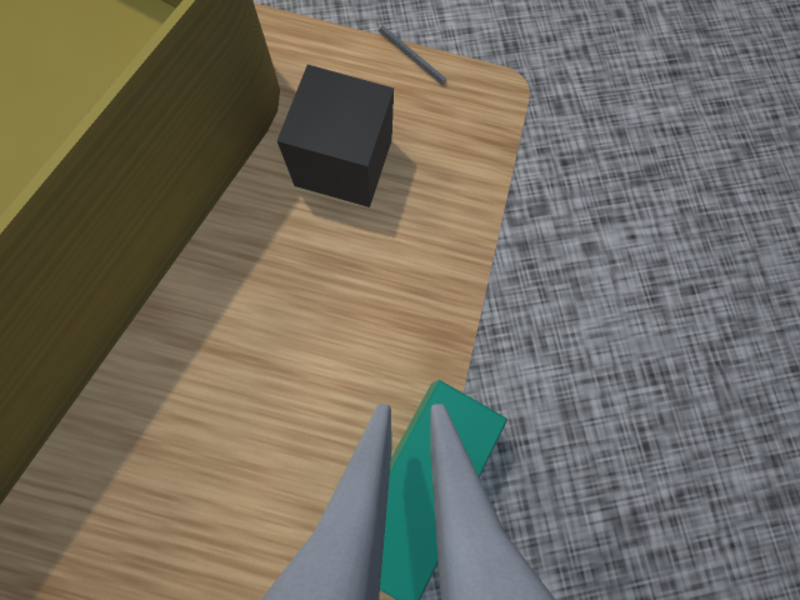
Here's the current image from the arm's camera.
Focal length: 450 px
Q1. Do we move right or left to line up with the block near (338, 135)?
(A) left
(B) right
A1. (A) left

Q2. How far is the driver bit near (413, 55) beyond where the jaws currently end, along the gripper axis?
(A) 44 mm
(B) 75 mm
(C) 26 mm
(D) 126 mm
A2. (D) 126 mm

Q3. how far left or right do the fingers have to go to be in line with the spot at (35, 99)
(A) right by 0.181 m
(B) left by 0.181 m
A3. (B) left by 0.181 m

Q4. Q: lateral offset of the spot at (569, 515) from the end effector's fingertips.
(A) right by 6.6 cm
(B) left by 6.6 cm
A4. (A) right by 6.6 cm

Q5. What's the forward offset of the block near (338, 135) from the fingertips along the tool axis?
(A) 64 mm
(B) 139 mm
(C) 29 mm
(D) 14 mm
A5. (A) 64 mm

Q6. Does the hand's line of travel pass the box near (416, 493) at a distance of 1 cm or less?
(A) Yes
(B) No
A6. (B) No

